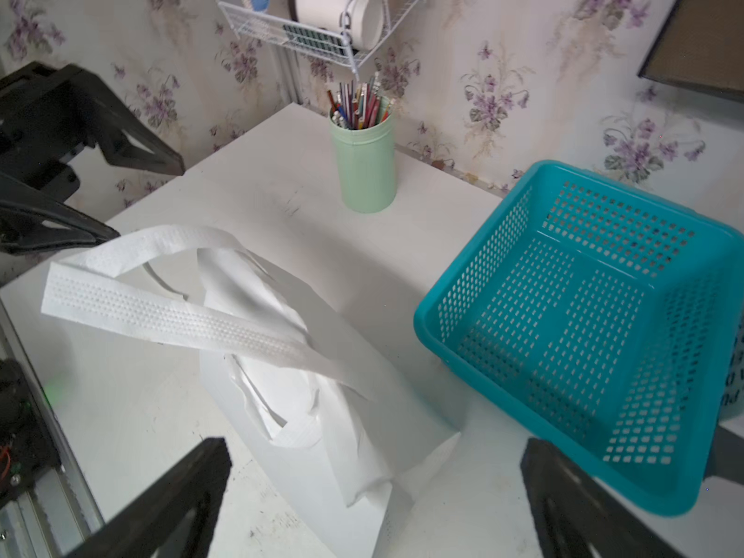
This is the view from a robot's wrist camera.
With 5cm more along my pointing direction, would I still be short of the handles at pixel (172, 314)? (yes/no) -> Yes.
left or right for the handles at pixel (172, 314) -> left
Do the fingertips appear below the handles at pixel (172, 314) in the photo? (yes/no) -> Yes.
